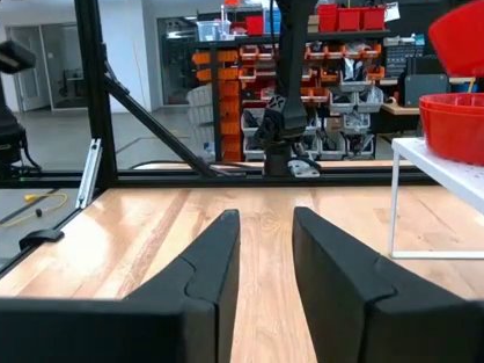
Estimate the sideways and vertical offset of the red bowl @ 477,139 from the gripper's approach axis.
right 204 mm, down 41 mm
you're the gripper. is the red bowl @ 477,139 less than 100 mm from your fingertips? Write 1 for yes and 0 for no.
0
